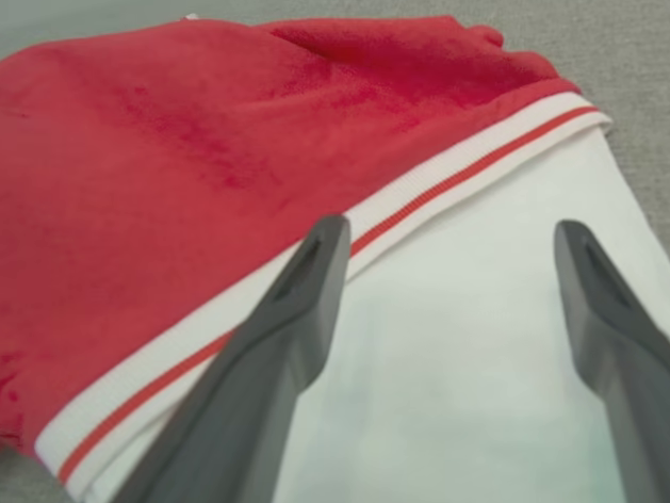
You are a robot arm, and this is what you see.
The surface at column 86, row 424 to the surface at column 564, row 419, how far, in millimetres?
96
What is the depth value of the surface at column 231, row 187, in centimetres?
15.2
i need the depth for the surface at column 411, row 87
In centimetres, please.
15.1
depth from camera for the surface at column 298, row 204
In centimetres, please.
14.3
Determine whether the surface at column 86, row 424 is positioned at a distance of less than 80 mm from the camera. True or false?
False
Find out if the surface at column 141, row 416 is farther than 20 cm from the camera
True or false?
False
